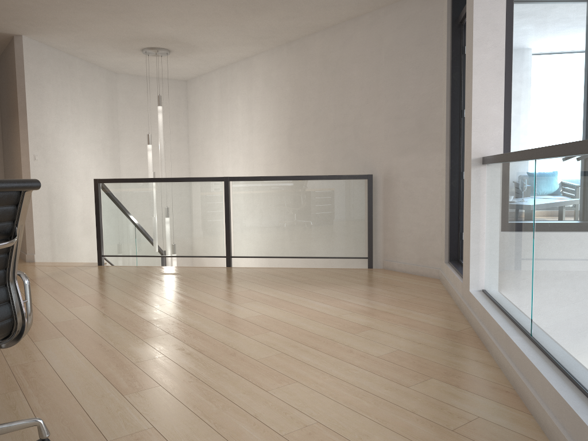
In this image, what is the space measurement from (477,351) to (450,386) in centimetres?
55

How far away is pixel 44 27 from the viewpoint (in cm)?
569

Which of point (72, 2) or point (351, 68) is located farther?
point (351, 68)

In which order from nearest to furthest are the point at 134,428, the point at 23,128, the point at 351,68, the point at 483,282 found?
the point at 134,428 → the point at 483,282 → the point at 351,68 → the point at 23,128

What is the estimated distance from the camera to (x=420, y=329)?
10.7 ft

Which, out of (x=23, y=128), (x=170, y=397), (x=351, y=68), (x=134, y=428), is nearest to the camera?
(x=134, y=428)

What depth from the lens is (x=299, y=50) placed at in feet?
20.8

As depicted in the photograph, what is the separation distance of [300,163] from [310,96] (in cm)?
83

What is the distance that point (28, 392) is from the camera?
2.38m

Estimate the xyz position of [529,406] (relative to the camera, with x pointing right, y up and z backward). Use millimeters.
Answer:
(980, -777, -2122)

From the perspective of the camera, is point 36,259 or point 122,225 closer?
point 122,225

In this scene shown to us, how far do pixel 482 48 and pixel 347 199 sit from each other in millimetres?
2400

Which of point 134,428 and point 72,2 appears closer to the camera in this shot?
point 134,428

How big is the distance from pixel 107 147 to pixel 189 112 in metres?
1.66

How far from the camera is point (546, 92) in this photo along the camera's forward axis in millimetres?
3426

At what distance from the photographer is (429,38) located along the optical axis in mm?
4767

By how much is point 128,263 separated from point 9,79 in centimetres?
277

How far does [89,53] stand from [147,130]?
72.9 inches

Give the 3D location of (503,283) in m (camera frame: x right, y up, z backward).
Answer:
(1.21, -0.36, -2.93)

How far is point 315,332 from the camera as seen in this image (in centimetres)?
323

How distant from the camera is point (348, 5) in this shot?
512 centimetres

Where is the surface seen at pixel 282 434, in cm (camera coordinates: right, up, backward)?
(-4, -82, -196)

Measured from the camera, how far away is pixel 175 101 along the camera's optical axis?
885 centimetres
